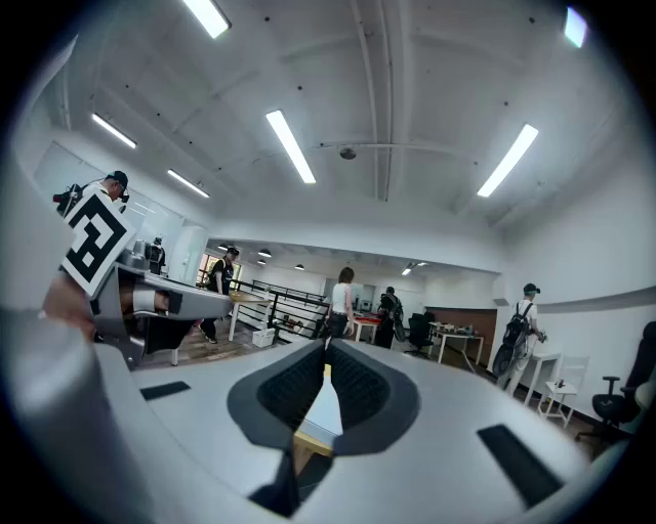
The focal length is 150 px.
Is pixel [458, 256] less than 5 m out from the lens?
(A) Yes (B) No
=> (A) Yes
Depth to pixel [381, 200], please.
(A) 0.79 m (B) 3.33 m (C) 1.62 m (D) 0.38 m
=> (B) 3.33 m
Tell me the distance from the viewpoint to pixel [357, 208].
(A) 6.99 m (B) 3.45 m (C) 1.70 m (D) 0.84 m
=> (B) 3.45 m
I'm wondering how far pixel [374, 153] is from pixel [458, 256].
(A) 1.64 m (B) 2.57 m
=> (B) 2.57 m
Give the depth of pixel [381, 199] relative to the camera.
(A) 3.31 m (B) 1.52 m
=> (A) 3.31 m
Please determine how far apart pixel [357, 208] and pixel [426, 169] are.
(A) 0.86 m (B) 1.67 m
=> (B) 1.67 m
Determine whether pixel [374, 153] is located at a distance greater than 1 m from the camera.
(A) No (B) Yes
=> (B) Yes
